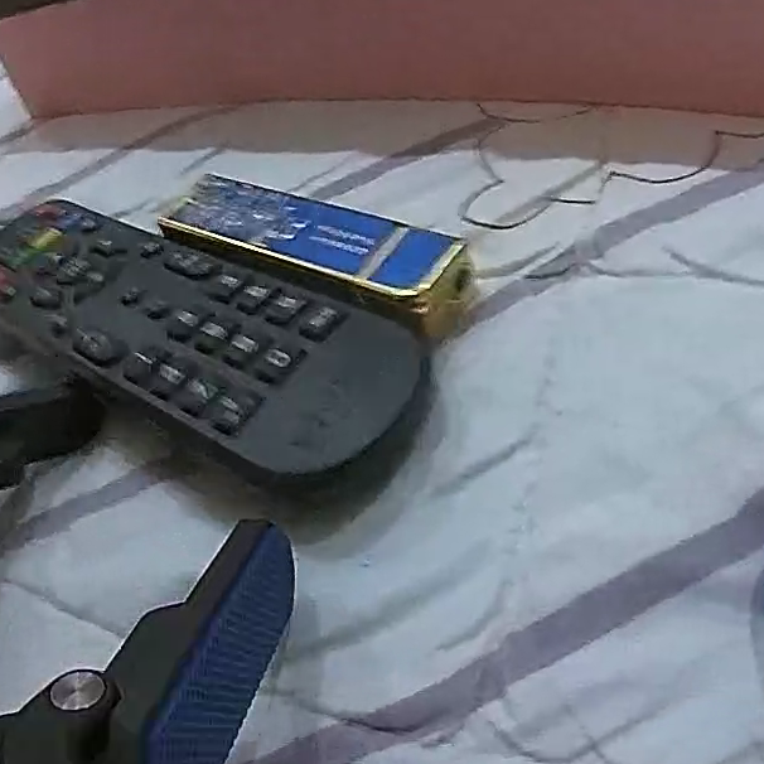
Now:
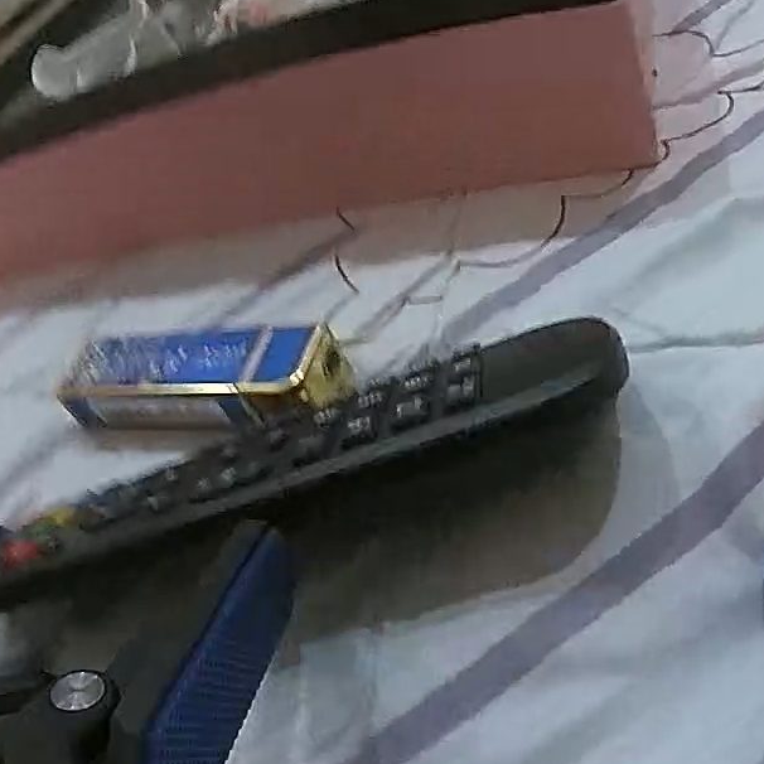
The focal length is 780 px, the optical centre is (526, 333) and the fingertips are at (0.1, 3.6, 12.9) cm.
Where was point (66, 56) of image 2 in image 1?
out of view
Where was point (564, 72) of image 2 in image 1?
[734, 9]
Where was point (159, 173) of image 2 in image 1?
[290, 27]
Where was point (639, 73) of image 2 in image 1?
out of view
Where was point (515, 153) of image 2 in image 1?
[672, 78]
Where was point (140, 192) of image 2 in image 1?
[263, 43]
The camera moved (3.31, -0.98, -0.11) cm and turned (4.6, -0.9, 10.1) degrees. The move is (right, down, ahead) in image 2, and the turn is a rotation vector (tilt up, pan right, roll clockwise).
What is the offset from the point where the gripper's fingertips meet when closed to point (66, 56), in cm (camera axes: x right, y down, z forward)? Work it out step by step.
Same point in image 1: out of view, so can't triangulate
Depth by eye ~ 25.7 cm
Right of the camera ~ -18.4 cm
Down from the camera ~ -11.1 cm
Offset = (right, down, depth) - fingertips = (-18.4, -11.1, 25.7) - (0.1, 3.6, 12.9) = (-18.5, -14.7, 12.8) cm
Between the fingers? no
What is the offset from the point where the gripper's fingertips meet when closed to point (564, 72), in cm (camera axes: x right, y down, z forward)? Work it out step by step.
Same point in image 1: (734, 9)
Lens distortion: too large to triangulate
Depth by eye ~ 17.8 cm
Right of the camera ~ 0.9 cm
Down from the camera ~ -6.2 cm
Offset = (right, down, depth) - fingertips = (0.9, -6.2, 17.8) - (0.1, 3.6, 12.9) = (0.8, -9.8, 4.9) cm
Between the fingers? no
